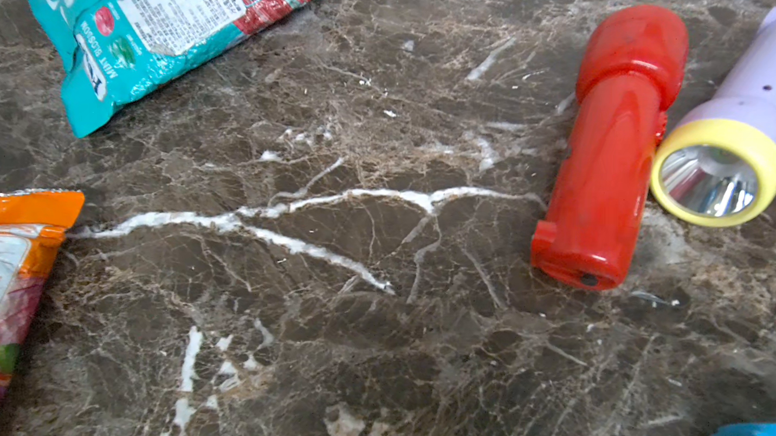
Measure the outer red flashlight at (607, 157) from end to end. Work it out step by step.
Real size ≈ 12.4 cm
Opposite edges: (571, 284), (651, 6)
Apparent size = √((651 − 571)² + (284 − 6)²) = 289 px
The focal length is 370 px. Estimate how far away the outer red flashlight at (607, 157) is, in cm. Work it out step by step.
Distance = focal length × real size / apparent size = 370 × 12.4 / 289 = 15.9 cm
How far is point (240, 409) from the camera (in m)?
0.152
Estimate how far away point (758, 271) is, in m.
0.165
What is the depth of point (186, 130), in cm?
20.6
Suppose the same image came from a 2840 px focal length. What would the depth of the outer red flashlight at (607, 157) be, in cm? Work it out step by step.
Distance = focal length × real size / apparent size = 2840 × 12.4 / 289 = 121.9 cm
